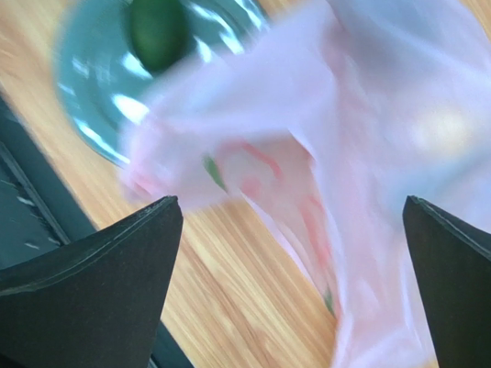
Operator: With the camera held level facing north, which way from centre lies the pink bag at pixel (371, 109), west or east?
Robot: East.
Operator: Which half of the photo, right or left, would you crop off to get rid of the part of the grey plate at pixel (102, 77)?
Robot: Left.
